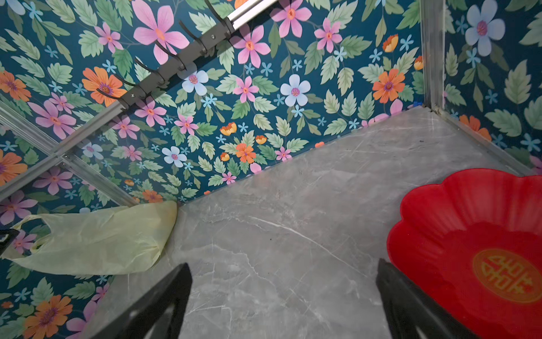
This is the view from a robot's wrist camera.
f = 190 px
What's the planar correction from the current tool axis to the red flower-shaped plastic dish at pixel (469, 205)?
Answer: right 0.291 meters / down 0.095 meters
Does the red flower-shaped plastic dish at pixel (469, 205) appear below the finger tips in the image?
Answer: no
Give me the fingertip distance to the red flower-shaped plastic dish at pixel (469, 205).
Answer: approx. 0.352 meters
